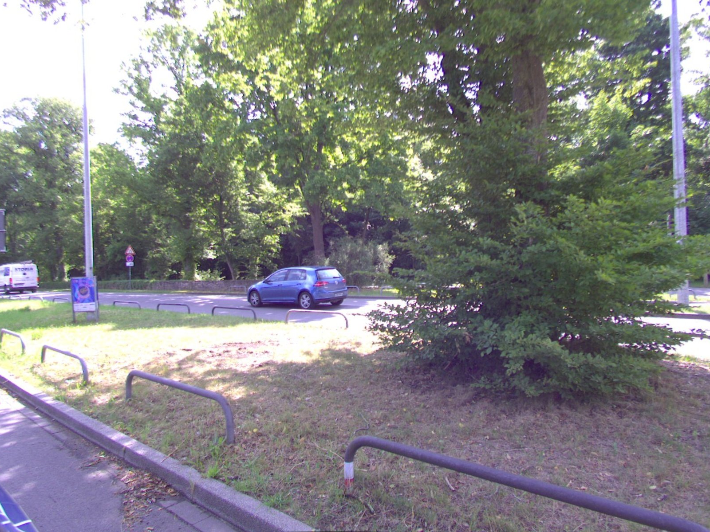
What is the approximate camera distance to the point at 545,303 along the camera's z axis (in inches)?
158

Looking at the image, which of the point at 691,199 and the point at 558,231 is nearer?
the point at 558,231

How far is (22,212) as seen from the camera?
170 ft

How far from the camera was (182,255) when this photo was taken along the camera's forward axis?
3666 centimetres

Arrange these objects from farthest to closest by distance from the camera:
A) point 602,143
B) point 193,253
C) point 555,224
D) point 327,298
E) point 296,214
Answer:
point 193,253
point 296,214
point 327,298
point 602,143
point 555,224

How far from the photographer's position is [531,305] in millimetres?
4169

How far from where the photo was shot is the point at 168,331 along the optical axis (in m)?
9.36

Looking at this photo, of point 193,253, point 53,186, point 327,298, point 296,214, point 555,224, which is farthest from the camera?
point 53,186

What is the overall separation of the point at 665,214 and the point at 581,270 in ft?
3.83

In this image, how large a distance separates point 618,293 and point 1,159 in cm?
6606

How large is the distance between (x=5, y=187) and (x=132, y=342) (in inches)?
2042

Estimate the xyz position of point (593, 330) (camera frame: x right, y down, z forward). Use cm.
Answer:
(206, 55, 392)

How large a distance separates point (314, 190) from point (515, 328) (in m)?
20.6

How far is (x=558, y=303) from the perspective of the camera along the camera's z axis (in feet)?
12.9

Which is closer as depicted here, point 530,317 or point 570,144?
point 570,144

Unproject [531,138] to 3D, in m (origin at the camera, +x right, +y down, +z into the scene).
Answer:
(1.66, -1.17, 4.24)

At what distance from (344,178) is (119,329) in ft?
53.1

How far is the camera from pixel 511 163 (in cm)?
457

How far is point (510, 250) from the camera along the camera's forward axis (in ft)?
13.1

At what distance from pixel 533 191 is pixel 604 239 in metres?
0.99

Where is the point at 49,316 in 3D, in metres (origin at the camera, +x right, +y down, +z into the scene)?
(-9.07, 1.47, 12.79)

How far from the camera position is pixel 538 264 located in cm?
406

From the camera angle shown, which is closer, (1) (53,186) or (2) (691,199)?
(2) (691,199)
